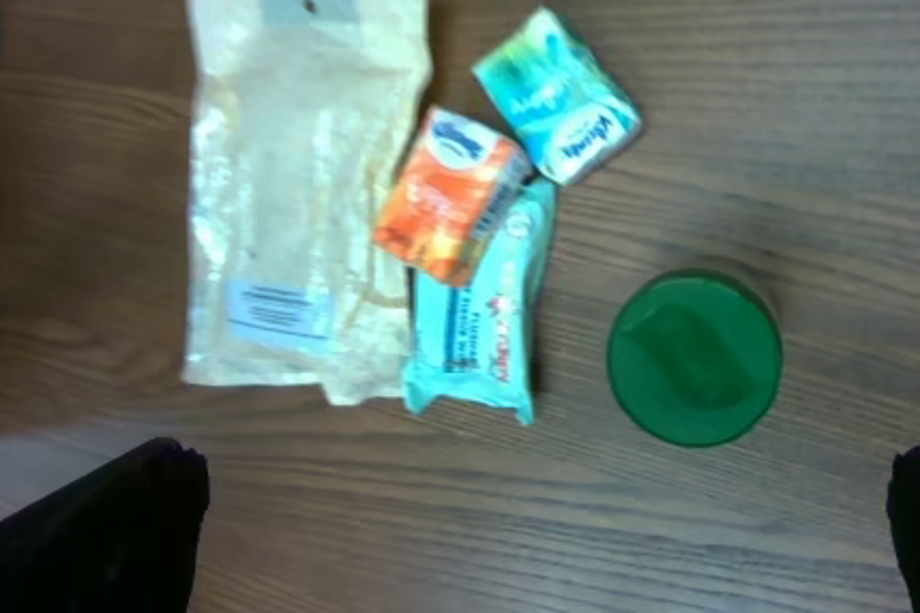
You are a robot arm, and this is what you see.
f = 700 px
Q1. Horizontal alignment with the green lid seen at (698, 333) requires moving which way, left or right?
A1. Right

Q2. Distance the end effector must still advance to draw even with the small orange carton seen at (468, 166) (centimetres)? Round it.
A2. 24 centimetres

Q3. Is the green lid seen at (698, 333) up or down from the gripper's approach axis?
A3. Down

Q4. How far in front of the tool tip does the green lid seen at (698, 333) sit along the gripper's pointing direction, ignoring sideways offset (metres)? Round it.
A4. 0.15 metres

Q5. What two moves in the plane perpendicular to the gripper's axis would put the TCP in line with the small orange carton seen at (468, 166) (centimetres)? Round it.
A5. Left 4 centimetres, then down 4 centimetres

